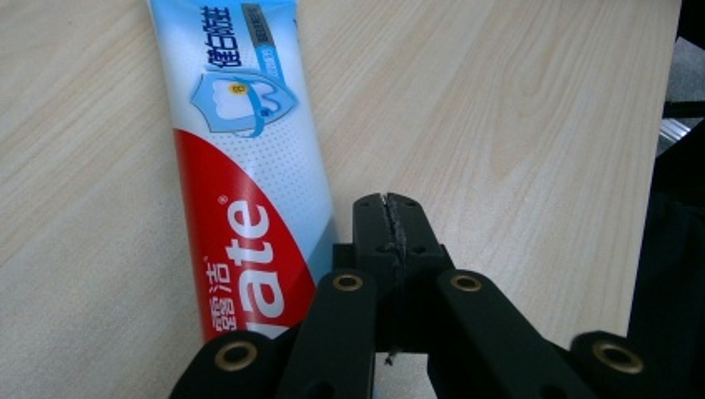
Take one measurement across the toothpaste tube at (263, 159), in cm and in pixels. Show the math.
Real size ≈ 4.0 cm
Opposite edges: (180, 173), (318, 151)
Size in the image = √((318 - 180)² + (173 - 151)²) = 140 px
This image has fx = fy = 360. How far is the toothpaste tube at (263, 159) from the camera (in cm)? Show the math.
Depth = focal length × real size / size in the image = 360 × 4.0 / 140 = 10.3 cm
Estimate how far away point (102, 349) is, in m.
0.100
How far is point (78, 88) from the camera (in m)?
0.126
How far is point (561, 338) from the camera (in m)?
0.132
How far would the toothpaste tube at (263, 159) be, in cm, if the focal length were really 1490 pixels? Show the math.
Depth = focal length × real size / size in the image = 1490 × 4.0 / 140 = 42.6 cm
